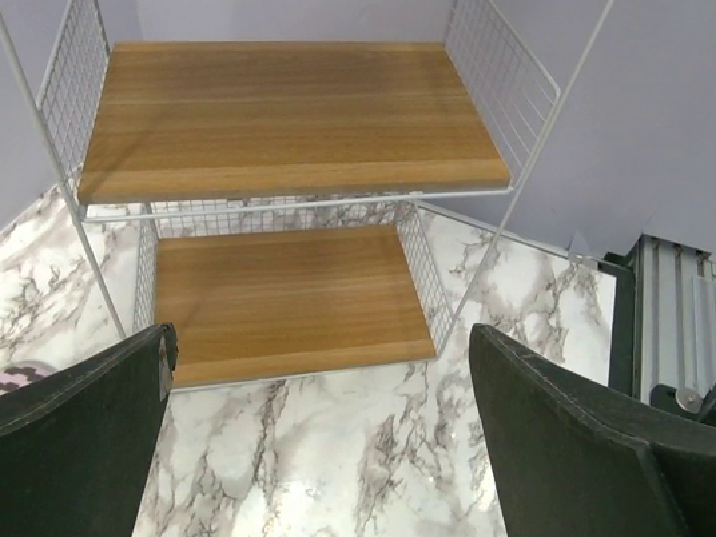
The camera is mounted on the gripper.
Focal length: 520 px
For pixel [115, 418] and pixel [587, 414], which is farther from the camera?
pixel [115, 418]
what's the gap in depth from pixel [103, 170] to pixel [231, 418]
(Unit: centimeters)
16.1
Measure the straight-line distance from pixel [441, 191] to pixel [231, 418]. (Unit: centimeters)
29.7
